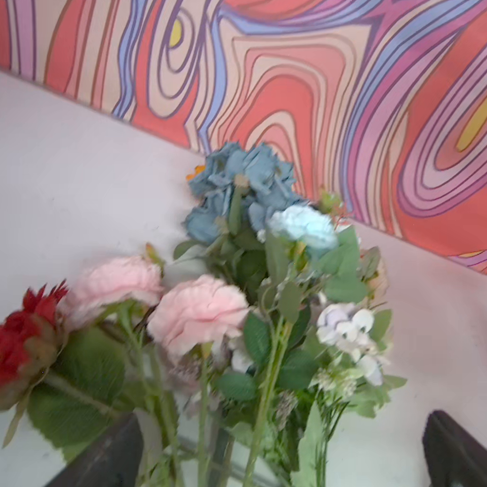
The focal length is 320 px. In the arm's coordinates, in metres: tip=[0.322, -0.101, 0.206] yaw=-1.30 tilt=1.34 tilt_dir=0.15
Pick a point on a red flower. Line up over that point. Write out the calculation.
Red flower: at (13, 351)
Where the gripper would land: below the picture
Error right in the picture ≈ -0.110 m
Error up in the picture ≈ 0.067 m
Picture right, in the arm's axes = (cos(yaw), sin(yaw)) = (cos(-1.30), sin(-1.30)) = (0.267, -0.964)
Picture up, in the arm's axes = (-sin(yaw), cos(yaw)) = (0.964, 0.267)
Move = error right × picture right + error up × picture up = -0.110 × (0.267, -0.964) + 0.067 × (0.964, 0.267) = (0.035, 0.124) m
New position = tip + move = (0.322, -0.101) + (0.035, 0.124) = (0.357, 0.023) m
Distance to move = √(0.035² + 0.124²) = 0.129 m
Lined up before the move (within 0.02 m)? 0.129 ≥ 0.02, so no
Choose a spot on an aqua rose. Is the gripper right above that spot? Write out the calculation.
Aqua rose: at (302, 228)
Where the gripper would land: below the picture
Error right in the picture ≈ 0.054 m
Error up in the picture ≈ 0.195 m
Picture right, in the arm's axes = (cos(yaw), sin(yaw)) = (cos(-1.30), sin(-1.30)) = (0.267, -0.964)
Picture up, in the arm's axes = (-sin(yaw), cos(yaw)) = (0.964, 0.267)
Move = error right × picture right + error up × picture up = 0.054 × (0.267, -0.964) + 0.195 × (0.964, 0.267) = (0.202, 0.000) m
New position = tip + move = (0.322, -0.101) + (0.202, 0.000) = (0.524, -0.101) m
Distance to move = √(0.202² + 0.000²) = 0.202 m
Lined up (within 0.02 m)? 0.202 ≥ 0.02, so no
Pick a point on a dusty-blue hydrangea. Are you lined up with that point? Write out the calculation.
Dusty-blue hydrangea: at (238, 188)
Where the gripper would land: below the picture
Error right in the picture ≈ -0.002 m
Error up in the picture ≈ 0.273 m
Picture right, in the arm's axes = (cos(yaw), sin(yaw)) = (cos(-1.30), sin(-1.30)) = (0.267, -0.964)
Picture up, in the arm's axes = (-sin(yaw), cos(yaw)) = (0.964, 0.267)
Move = error right × picture right + error up × picture up = -0.002 × (0.267, -0.964) + 0.273 × (0.964, 0.267) = (0.263, 0.075) m
New position = tip + move = (0.322, -0.101) + (0.263, 0.075) = (0.585, -0.026) m
Distance to move = √(0.263² + 0.075²) = 0.273 m
Lined up (within 0.02 m)? 0.273 ≥ 0.02, so no
